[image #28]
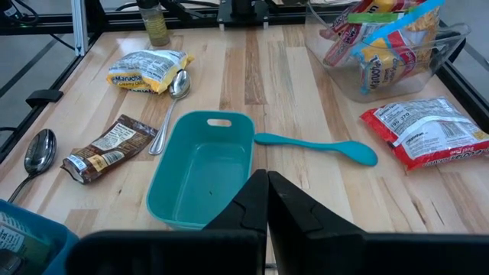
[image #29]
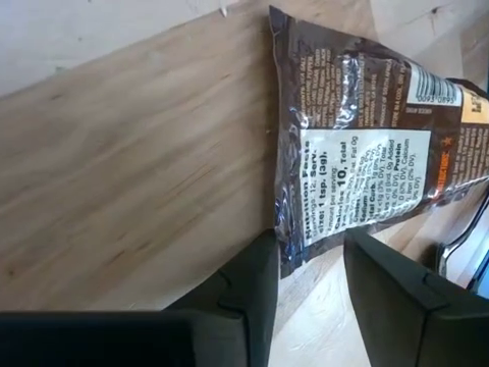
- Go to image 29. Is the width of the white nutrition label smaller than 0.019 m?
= no
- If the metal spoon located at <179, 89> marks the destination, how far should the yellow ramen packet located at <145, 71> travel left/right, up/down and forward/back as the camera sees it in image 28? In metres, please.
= 0.057 right / 0.030 down / 0.007 forward
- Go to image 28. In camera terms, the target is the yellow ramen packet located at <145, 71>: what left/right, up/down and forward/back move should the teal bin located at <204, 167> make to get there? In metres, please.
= 0.118 left / 0.158 up / 0.089 forward
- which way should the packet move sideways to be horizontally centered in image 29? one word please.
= left
